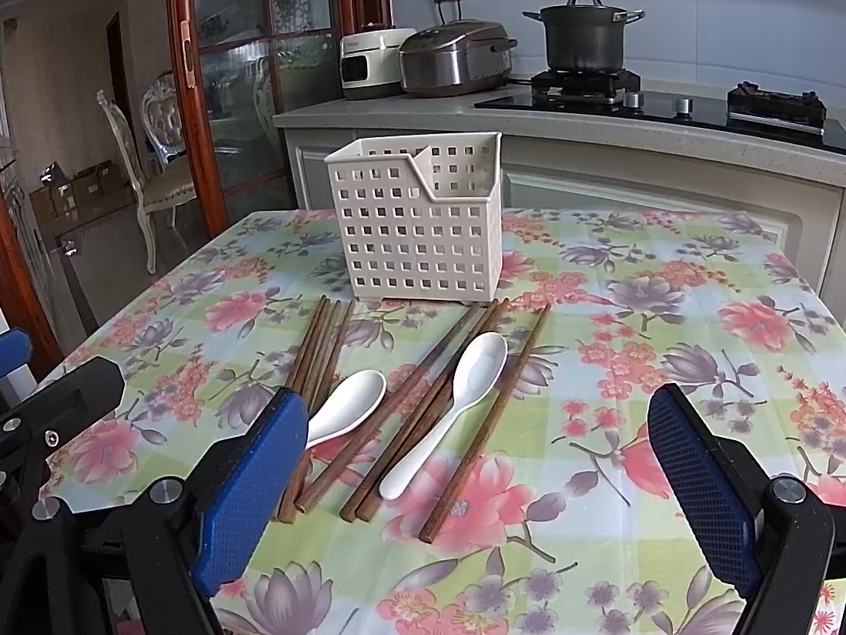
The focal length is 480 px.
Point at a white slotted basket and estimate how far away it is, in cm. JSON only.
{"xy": [418, 203], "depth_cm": 40.8}
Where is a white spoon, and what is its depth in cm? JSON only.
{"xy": [482, 363], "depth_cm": 35.1}
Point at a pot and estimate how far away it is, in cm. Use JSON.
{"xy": [584, 35], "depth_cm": 95.8}
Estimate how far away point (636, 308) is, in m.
0.43
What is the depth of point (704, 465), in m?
0.08
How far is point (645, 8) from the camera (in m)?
1.15
